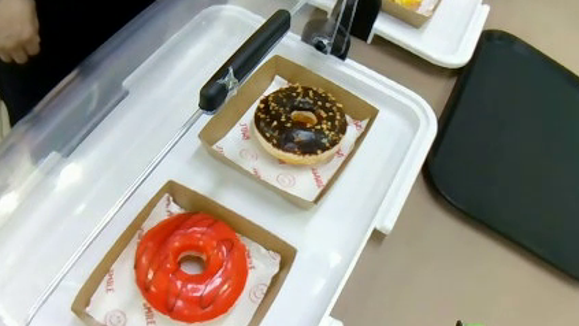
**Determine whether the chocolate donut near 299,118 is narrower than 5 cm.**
No.

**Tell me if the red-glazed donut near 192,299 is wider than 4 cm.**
Yes.

